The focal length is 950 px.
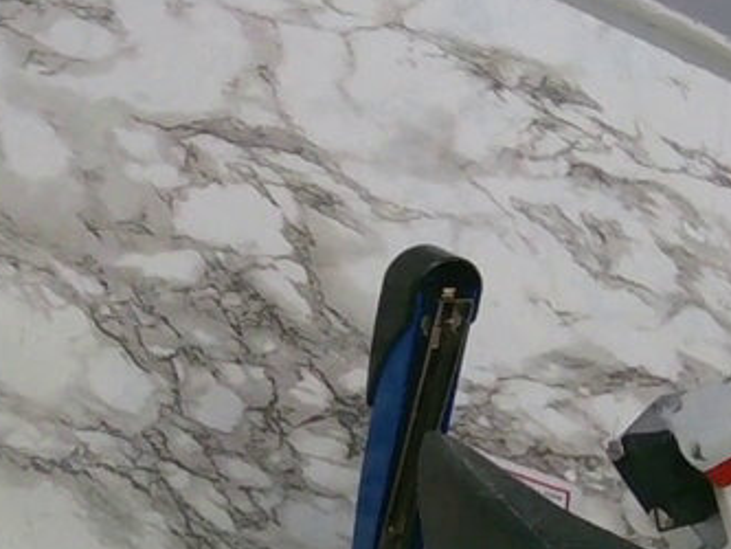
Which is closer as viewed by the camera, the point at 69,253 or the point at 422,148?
the point at 69,253

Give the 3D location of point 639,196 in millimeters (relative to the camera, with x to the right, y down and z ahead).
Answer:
(151, -43, 565)

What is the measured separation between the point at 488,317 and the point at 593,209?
104mm

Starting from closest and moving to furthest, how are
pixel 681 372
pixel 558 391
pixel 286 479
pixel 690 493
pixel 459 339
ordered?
pixel 690 493 < pixel 459 339 < pixel 286 479 < pixel 558 391 < pixel 681 372

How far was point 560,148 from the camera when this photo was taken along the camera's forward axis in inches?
22.09

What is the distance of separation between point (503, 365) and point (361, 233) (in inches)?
3.75

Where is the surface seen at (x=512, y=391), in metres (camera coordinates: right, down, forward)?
(0.069, 0.057, 0.472)

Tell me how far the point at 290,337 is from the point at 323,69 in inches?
6.48

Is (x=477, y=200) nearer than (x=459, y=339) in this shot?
No

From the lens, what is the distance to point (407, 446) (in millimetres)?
343

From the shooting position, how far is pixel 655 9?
0.64m

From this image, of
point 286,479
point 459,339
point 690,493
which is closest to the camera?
point 690,493

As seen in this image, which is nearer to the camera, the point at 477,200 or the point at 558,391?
the point at 558,391

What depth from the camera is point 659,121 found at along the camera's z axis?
0.60m

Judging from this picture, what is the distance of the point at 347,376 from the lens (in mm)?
443

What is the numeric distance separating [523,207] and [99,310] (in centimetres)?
23.8

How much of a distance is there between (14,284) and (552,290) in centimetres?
27.1

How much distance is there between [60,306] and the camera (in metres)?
0.41

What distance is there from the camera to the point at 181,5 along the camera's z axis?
51.3 cm

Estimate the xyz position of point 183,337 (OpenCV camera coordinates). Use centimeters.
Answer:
(-8.3, 2.8, 42.2)

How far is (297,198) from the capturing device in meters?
0.48

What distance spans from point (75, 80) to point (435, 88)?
200 mm

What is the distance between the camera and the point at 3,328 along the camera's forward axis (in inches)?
15.46
